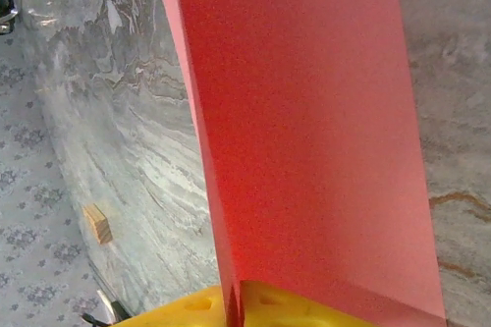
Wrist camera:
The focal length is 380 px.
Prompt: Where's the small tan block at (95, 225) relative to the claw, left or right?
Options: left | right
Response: left

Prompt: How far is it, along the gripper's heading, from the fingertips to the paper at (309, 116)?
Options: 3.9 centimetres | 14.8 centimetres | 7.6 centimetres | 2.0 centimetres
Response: 2.0 centimetres

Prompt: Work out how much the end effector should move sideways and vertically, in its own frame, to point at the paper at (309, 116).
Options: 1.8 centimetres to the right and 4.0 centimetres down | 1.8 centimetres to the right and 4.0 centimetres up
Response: 1.8 centimetres to the right and 4.0 centimetres up

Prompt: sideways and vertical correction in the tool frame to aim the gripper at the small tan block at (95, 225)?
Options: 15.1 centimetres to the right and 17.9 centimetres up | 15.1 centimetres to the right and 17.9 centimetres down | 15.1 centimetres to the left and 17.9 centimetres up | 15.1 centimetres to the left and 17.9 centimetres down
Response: 15.1 centimetres to the left and 17.9 centimetres down

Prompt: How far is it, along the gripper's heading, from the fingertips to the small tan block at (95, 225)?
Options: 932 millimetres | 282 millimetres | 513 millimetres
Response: 282 millimetres

